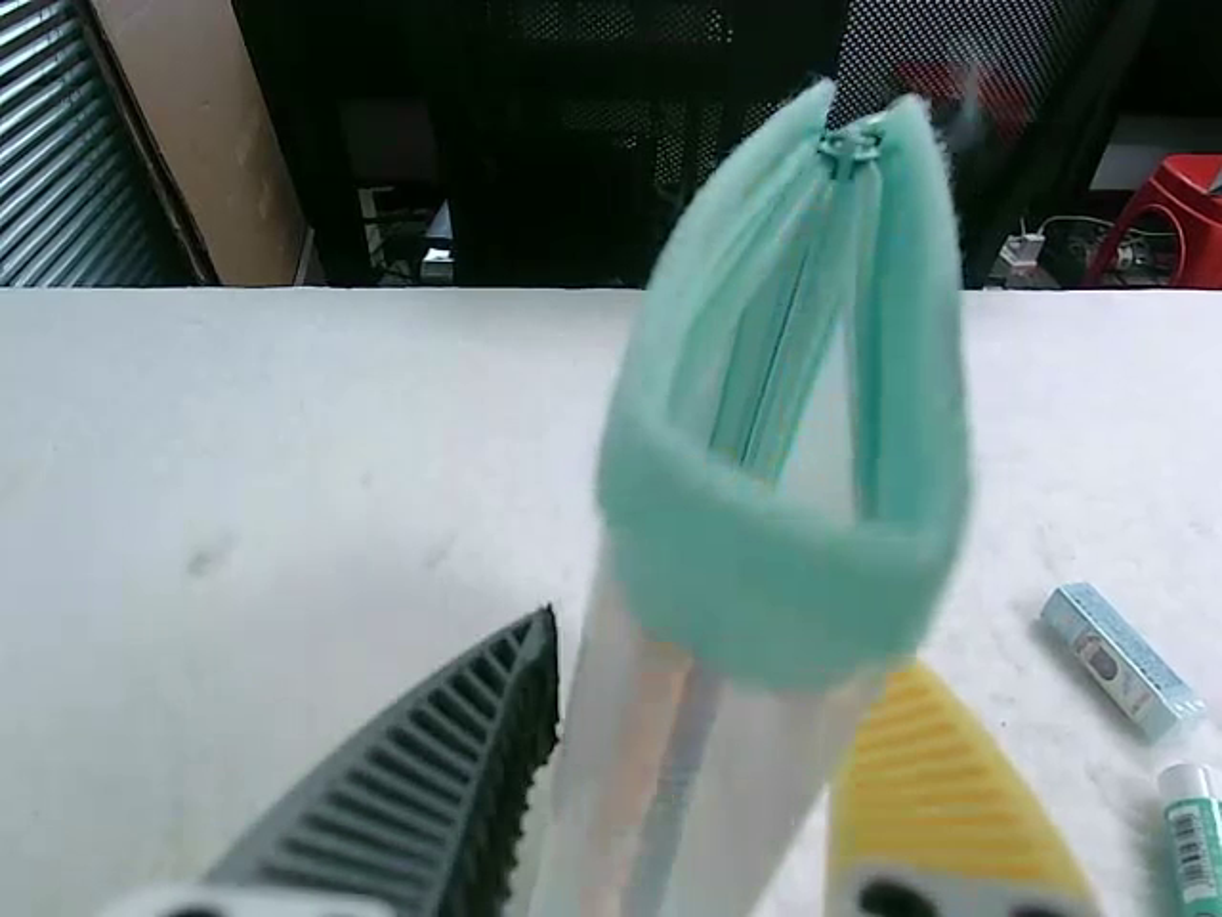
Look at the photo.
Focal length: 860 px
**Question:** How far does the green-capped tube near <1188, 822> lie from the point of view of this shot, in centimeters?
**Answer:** I'd estimate 25.1 centimeters.

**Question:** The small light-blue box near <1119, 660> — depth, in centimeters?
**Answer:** 29.6 centimeters, roughly.

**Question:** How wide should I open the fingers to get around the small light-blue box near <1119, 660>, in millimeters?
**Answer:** That'd be about 21 millimeters.

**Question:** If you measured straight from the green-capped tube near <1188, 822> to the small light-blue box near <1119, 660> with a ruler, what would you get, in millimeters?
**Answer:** I'd say 58 millimeters.

